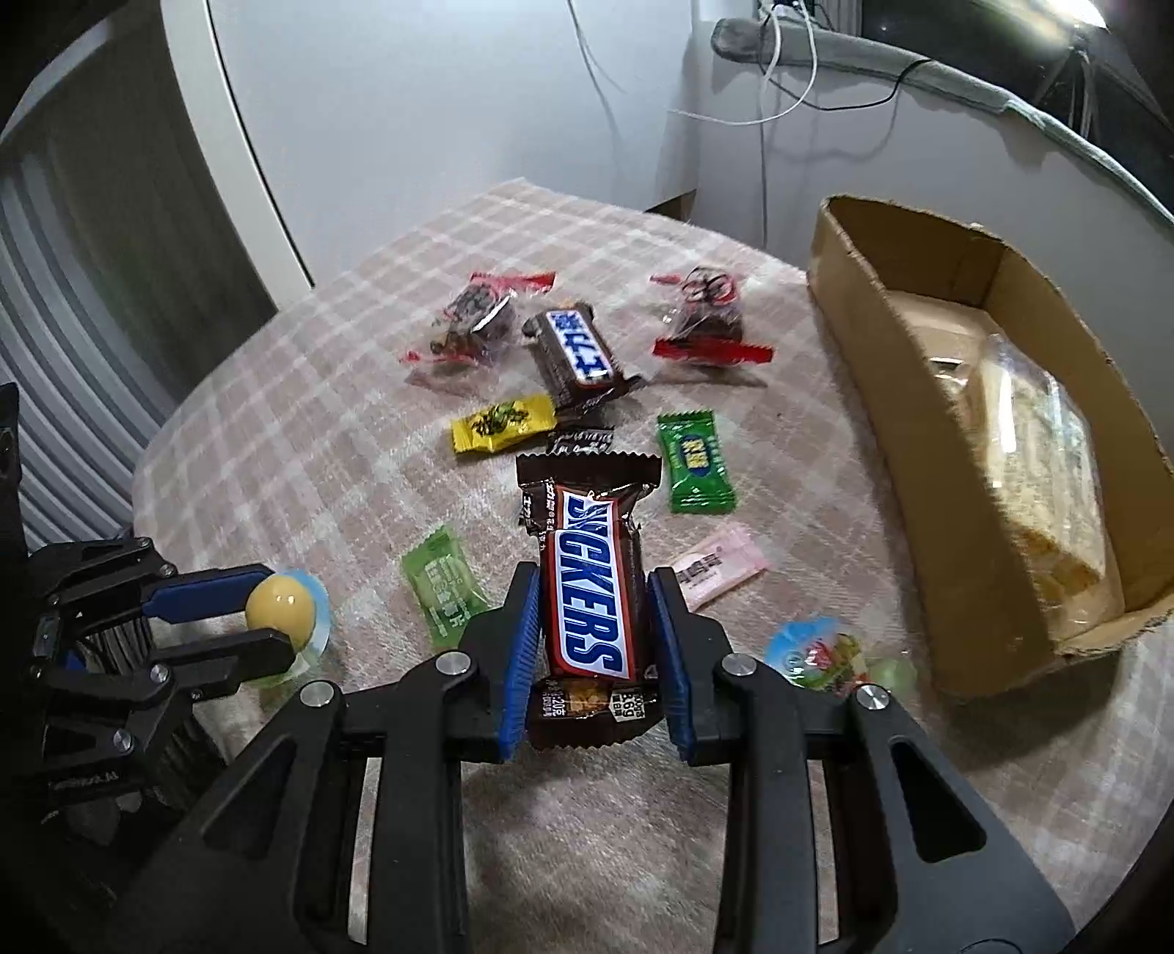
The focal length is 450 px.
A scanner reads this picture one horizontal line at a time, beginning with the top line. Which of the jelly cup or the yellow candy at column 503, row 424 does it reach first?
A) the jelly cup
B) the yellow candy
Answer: B
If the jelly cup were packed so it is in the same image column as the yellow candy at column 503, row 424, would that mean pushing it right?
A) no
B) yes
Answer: B
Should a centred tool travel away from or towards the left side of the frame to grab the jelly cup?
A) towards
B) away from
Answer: A
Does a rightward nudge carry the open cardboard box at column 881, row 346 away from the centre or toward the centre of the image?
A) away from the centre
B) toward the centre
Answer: A
